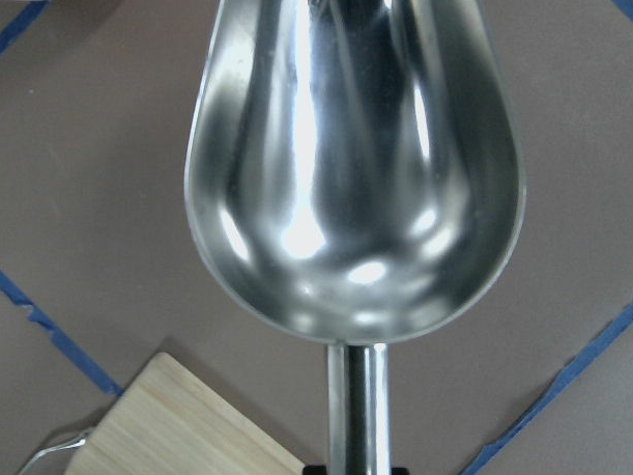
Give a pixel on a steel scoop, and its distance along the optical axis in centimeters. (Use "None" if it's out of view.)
355,165, 14.1 centimeters
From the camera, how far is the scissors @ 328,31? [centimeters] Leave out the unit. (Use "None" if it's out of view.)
None
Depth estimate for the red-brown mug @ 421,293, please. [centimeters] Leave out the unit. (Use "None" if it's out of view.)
None
